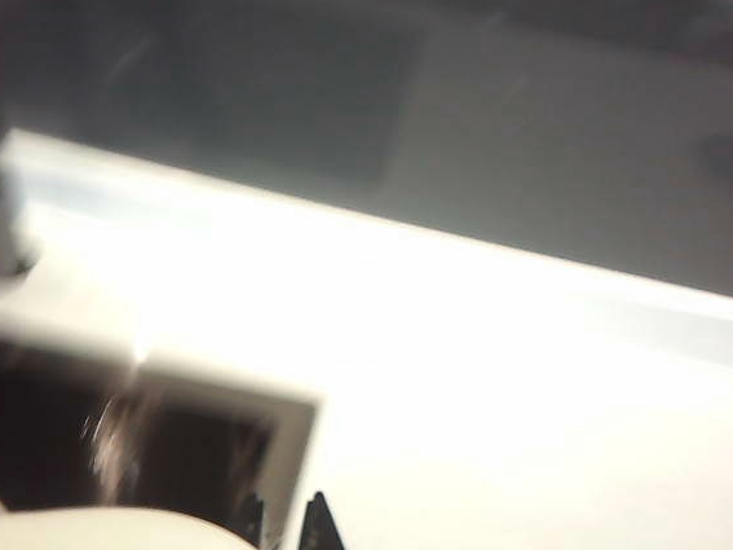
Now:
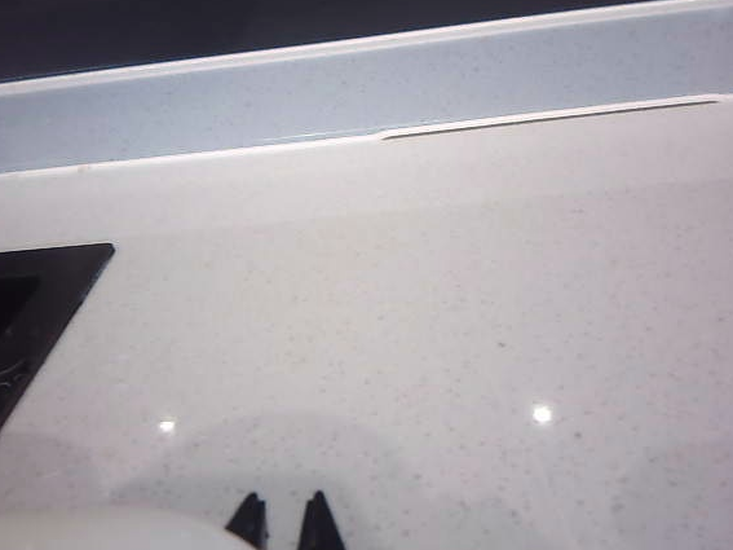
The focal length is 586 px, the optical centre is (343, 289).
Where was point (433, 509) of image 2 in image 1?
out of view
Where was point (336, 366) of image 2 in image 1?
out of view
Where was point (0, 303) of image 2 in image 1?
[246, 442]
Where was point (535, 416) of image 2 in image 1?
out of view
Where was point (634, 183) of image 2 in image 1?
[721, 468]
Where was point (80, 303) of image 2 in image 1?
[309, 462]
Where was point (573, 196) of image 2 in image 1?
[677, 467]
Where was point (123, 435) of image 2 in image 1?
out of view
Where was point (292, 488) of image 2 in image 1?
out of view
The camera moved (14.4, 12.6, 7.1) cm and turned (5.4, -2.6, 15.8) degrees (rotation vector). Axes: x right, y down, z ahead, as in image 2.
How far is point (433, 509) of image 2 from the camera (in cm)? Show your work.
Match in image 1: out of view, so can't triangulate
Depth ≈ 15.6 cm
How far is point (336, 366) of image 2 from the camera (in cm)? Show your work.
Match in image 1: out of view, so can't triangulate
Depth ≈ 20.6 cm
